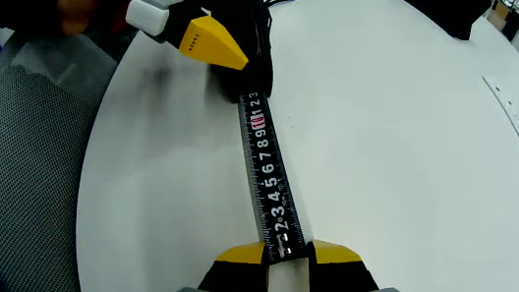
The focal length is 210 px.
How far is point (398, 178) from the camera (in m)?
0.14
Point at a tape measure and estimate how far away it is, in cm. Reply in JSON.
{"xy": [272, 202], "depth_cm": 12.4}
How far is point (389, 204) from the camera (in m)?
0.13
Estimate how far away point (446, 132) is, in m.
0.16
